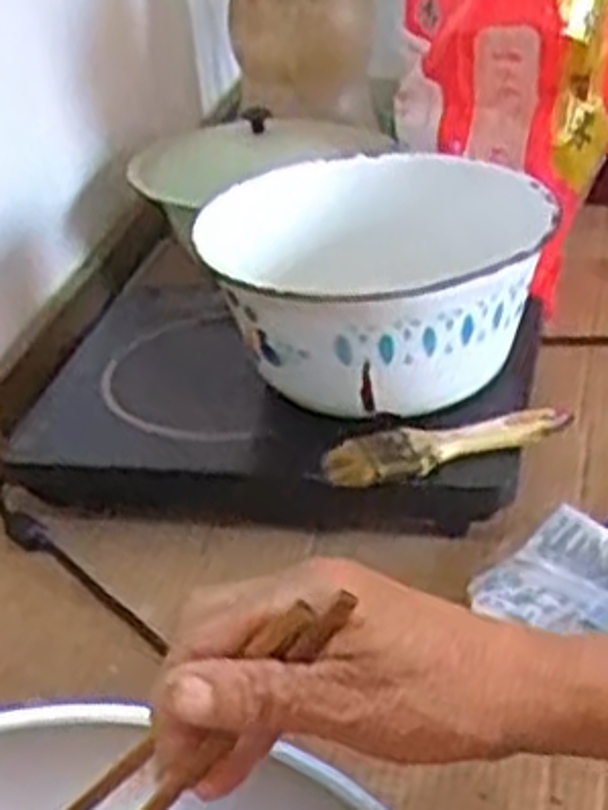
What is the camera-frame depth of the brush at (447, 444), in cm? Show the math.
Edge pixels: (319, 468), (571, 420)
Actual span across the view ~ 17.0 cm
Apparent span = sqrt((571 - 319)**2 + (468 - 420)**2) = 257 px
Focal length ~ 1340 px
Depth = focal length * actual span / apparent span = 1340 * 17.0 / 257 = 88.6 cm
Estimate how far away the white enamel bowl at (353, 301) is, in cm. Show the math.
Edge pixels: (191, 232), (555, 232)
Actual span across the view ~ 26.6 cm
Apparent span = 555 - 191 = 364 px
Depth = focal length * actual span / apparent span = 1340 * 26.6 / 364 = 97.9 cm
